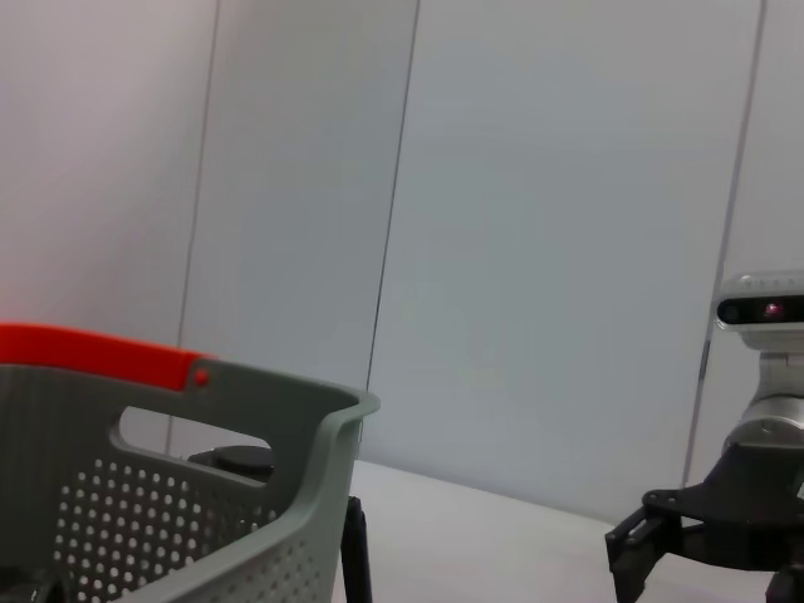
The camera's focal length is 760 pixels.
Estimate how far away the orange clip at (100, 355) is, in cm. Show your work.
Actual span: about 2.4 cm
Edges: (98, 375), (104, 334)
Span in the image = sqrt((104 - 98)^2 + (375 - 334)^2) = 41 px
Distance = focal length * actual span / span in the image = 760 * 2.4 / 41 = 44.5 cm
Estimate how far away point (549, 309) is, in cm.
88.2
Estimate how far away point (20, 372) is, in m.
0.46
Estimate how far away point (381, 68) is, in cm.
87.9
